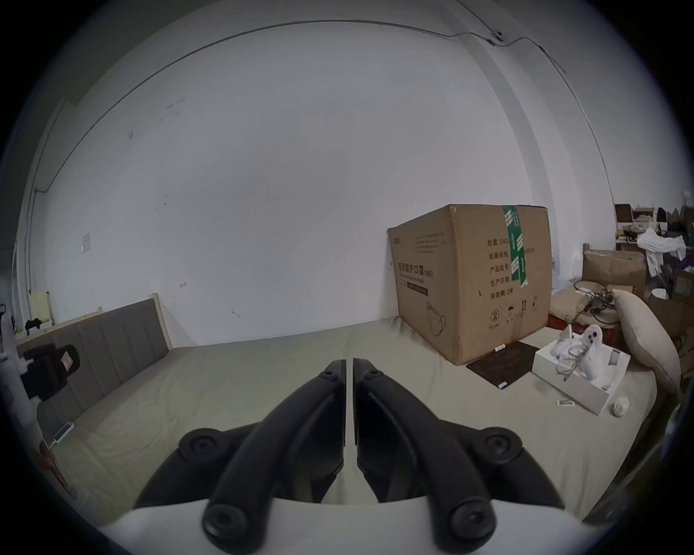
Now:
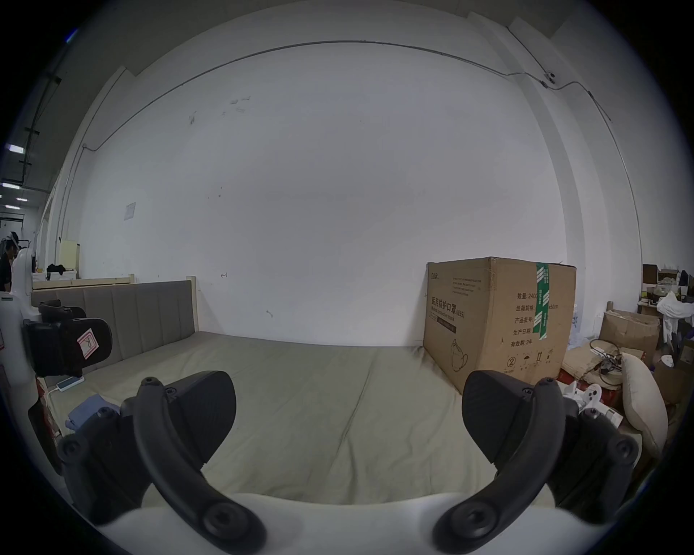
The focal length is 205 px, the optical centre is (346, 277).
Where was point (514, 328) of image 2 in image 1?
[490, 279]
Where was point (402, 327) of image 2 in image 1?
[374, 301]
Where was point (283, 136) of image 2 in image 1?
[219, 129]
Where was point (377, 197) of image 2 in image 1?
[323, 171]
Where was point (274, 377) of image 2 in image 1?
[247, 379]
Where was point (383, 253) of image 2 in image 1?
[338, 227]
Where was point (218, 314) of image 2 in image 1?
[187, 326]
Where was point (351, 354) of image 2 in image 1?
[325, 338]
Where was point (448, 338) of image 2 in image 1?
[421, 302]
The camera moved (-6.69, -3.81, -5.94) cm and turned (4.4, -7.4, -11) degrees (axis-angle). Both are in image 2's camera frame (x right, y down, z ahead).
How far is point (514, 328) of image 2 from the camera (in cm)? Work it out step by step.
In image 1: (490, 279)
Lens distortion: too large to triangulate
Depth ≈ 52.5 cm
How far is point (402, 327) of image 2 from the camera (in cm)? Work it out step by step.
In image 1: (374, 301)
Lens distortion: small
With the camera's turn undone = (374, 301) rotated by (-4.4, 7.4, 11) degrees = (395, 326)
Parallax in x = 395 − 402 = -7 px, too small to triangulate
Depth ≈ 115.8 cm
